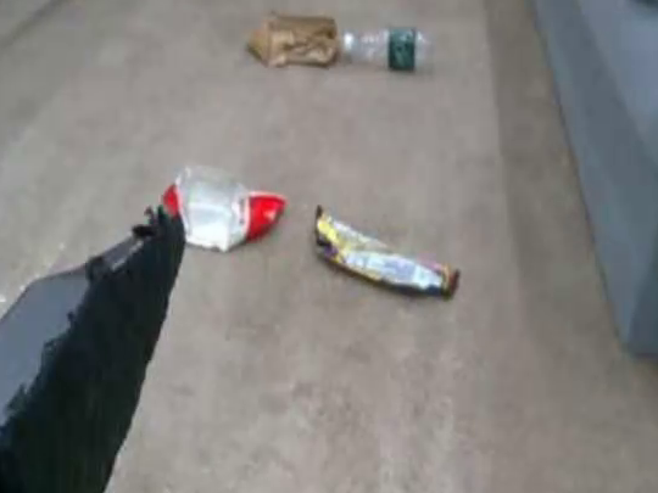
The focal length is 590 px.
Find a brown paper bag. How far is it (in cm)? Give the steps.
Pixel: (286, 40)
Edges: (249, 40), (338, 40)
Span in the image = 338 - 249 = 89 px
Real span: about 17.8 cm
Depth = focal length * real span / span in the image = 590 * 17.8 / 89 = 118.0 cm
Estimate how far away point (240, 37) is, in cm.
126.0
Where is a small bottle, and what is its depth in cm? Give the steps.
Pixel: (400, 49)
Edges: (341, 50), (429, 50)
Span in the image = 429 - 341 = 88 px
Real span: about 17.8 cm
Depth = focal length * real span / span in the image = 590 * 17.8 / 88 = 119.3 cm
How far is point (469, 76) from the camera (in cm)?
120.6
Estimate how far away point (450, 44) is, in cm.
131.5
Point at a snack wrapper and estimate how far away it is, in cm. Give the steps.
Pixel: (363, 256)
Edges: (315, 230), (452, 293)
Span in the image = sqrt((452 - 315)^2 + (293 - 230)^2) = 151 px
Real span: about 19.5 cm
Depth = focal length * real span / span in the image = 590 * 19.5 / 151 = 76.2 cm
